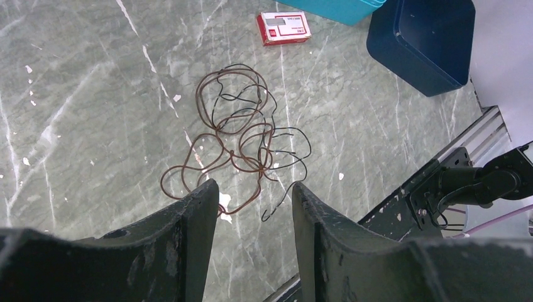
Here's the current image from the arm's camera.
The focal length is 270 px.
After a vertical flip of this frame, where would the teal bin near (347, 12) appear: left or right?
=> right
After a top-bottom mirror of this image, would the part of the teal bin near (347, 12) sit in the right or left half?
=> right
